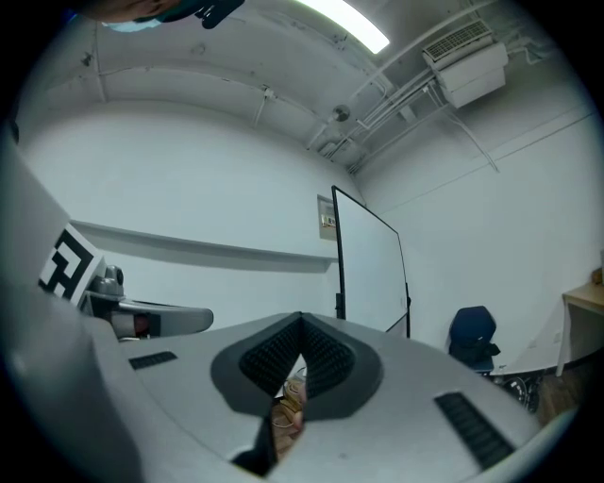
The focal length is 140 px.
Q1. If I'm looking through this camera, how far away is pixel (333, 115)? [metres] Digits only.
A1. 1.24

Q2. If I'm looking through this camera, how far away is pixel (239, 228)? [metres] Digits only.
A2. 1.00

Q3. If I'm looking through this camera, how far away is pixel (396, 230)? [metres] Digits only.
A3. 1.65

